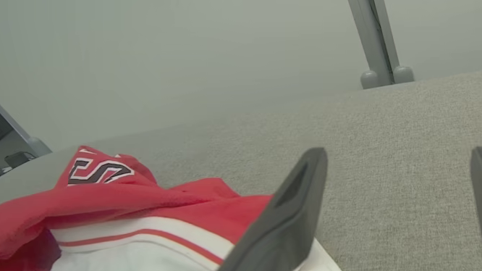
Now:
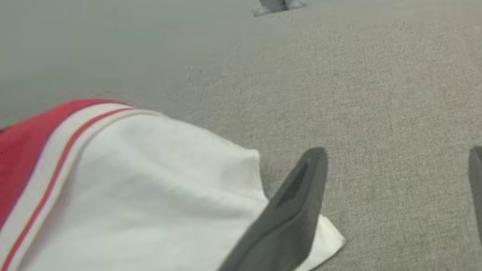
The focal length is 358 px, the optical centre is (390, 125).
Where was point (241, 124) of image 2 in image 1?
[403, 199]
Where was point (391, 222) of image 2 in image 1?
out of view
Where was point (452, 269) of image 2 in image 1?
out of view
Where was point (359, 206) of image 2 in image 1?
out of view
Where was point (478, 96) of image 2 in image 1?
out of view
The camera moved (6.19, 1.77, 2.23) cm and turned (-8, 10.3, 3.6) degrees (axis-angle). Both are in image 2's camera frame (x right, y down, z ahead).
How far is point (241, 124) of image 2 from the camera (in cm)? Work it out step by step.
Match in image 1: (403, 199)
Lens distortion: small
Corrected for the turn = (403, 199) rotated by (8, -10.3, -3.6) degrees = (342, 149)
Parallax in x = 342 − 241 = 101 px
Pixels from centre = 342 − 390 = -48 px
Depth = (focal length × move right − pixels from centre × move ahead) ÷ parallax = (358 × 6.19 − (-48) × 2.23) ÷ 101 = (2216.02 − (-107.04)) ÷ 101 = 2323.06 ÷ 101 = 23.0 cm
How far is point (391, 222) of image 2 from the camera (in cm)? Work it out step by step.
Match in image 1: out of view, so can't triangulate
Estimated depth ≈ 16.6 cm
